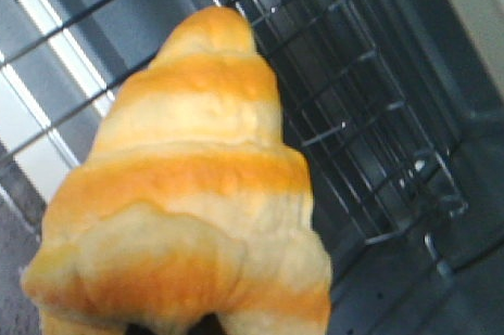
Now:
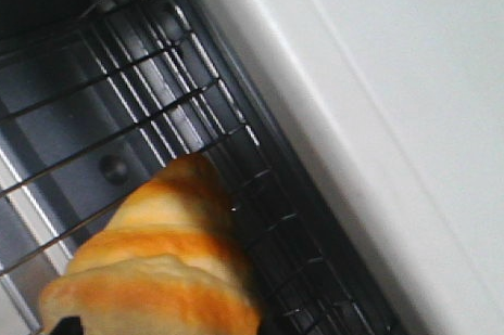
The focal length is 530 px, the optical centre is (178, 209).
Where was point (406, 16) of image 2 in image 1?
out of view
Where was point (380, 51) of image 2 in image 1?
out of view
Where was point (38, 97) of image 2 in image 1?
out of view
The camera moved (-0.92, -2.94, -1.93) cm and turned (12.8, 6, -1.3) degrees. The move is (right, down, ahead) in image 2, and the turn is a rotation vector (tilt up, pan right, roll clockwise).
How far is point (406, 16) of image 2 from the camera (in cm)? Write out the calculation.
In image 1: out of view, so can't triangulate
Depth by eye ≈ 11.9 cm
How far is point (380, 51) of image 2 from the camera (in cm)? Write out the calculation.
In image 1: out of view, so can't triangulate
Depth by eye ≈ 10.9 cm
